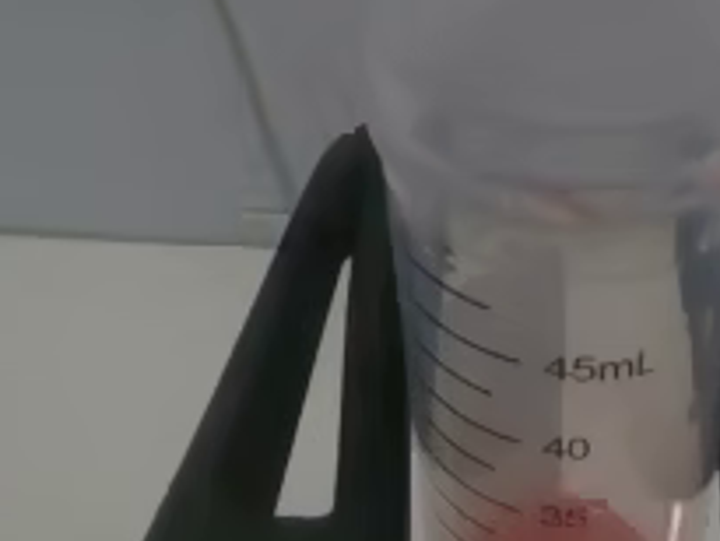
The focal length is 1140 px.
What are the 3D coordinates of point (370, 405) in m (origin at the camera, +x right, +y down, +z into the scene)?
(0.001, 0.011, 0.094)

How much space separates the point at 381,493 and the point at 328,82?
30.4 centimetres

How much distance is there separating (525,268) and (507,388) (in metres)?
0.013

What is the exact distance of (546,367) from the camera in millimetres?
104

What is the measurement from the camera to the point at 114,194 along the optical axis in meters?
0.451

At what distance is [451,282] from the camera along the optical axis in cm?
10.6

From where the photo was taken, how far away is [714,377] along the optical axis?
10.6 cm

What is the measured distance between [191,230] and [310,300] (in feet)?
1.167

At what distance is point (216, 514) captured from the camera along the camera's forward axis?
82mm

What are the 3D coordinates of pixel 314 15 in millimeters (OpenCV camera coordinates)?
(-14, -81, 359)

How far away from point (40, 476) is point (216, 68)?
0.151 meters

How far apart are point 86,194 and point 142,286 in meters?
0.042

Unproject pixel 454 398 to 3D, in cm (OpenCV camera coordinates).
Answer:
(0.9, 1.2, 11.2)

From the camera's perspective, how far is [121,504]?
385 mm

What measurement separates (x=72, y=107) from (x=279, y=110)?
0.268ft

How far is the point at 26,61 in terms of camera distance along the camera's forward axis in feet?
1.349

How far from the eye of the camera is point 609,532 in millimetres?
113

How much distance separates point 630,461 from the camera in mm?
108
